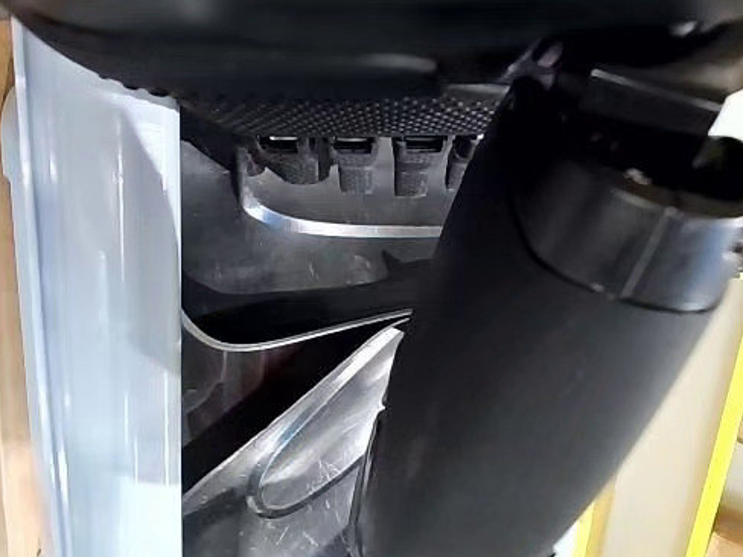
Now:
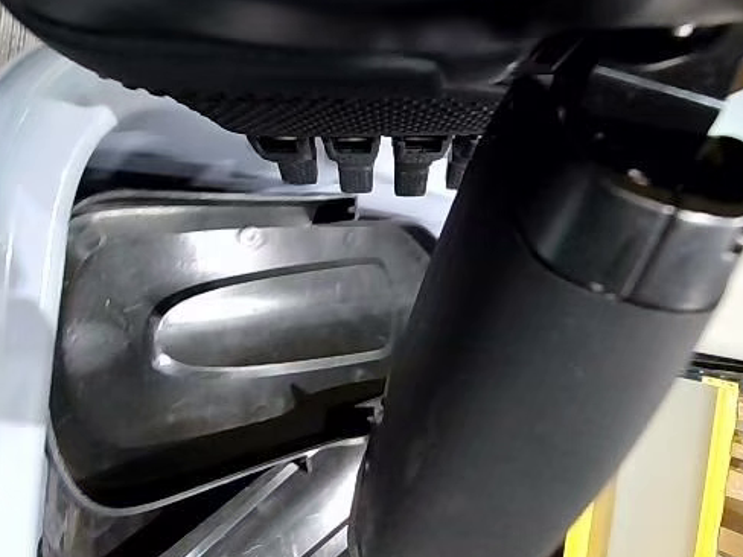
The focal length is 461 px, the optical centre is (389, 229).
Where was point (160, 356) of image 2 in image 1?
[247, 202]
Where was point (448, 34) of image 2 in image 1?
on the gripper
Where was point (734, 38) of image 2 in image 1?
on the gripper
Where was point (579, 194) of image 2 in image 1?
on the gripper
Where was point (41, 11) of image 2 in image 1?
on the gripper
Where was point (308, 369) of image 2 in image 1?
[404, 226]
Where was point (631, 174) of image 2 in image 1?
on the gripper
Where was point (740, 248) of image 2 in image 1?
on the gripper
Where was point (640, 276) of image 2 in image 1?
on the gripper
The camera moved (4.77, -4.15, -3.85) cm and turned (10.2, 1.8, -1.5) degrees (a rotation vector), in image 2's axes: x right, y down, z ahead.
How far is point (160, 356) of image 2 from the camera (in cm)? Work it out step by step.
Same point in image 1: (247, 202)
Lens distortion: small
Without the rotation = (247, 202) rotated by (-10.2, -1.8, 1.5) degrees = (230, 281)
Parallax in y = 281 − 356 = -75 px
Pixels from centre = 281 − 229 = 52 px
Depth = (focal length × move down − pixels from centre × move ahead) / parallax = (461 × (-4.15) − 52 × (-3.85)) / (-75) = (-1913.15 − (-200.2)) / (-75) = -1712.95 / (-75) = 22.8 cm
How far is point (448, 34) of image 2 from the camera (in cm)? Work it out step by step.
Same point in image 1: it moves with the camera, so can't triangulate
Depth by eye ≈ 5.5 cm
